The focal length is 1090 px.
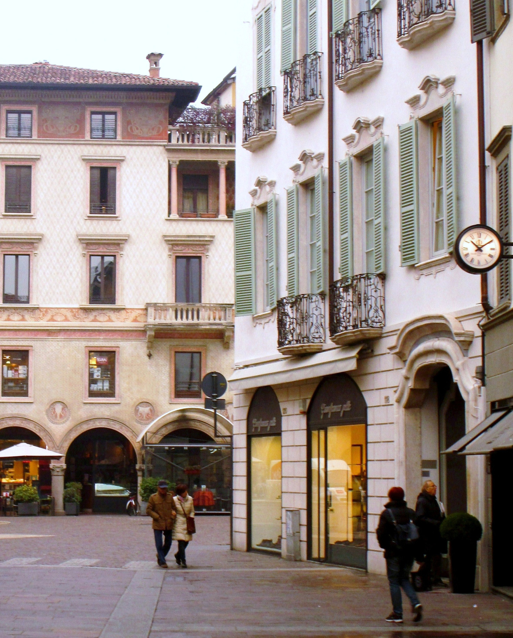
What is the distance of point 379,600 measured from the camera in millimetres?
14266

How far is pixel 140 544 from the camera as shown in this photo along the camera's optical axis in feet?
85.0

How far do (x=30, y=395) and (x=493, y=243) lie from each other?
32.4 m

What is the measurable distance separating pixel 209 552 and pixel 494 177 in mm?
11973

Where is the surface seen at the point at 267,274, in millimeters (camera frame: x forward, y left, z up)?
(23203, -224, 950)

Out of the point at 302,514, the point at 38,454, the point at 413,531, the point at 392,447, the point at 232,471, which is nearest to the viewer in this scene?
the point at 413,531

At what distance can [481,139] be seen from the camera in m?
15.1

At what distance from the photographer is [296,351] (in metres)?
20.5

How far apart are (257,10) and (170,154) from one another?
68.2 feet

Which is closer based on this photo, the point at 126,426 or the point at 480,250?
the point at 480,250

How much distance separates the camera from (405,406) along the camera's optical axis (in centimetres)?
1720

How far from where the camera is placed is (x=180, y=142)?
4509 centimetres

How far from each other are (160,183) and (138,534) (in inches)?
738

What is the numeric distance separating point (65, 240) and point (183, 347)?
640 centimetres

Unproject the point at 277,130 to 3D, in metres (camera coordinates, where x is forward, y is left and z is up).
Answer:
(22.80, -0.43, 3.92)

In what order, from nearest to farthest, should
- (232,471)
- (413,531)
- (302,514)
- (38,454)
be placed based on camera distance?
(413,531), (302,514), (232,471), (38,454)

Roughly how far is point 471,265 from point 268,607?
4.89 meters

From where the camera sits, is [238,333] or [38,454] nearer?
[238,333]

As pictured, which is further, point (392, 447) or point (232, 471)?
point (232, 471)

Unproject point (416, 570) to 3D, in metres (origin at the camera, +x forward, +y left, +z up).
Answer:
(15.84, -2.31, -3.64)

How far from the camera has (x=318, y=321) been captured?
2020cm

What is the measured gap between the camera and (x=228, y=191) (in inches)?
1801

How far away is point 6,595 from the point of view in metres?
14.5
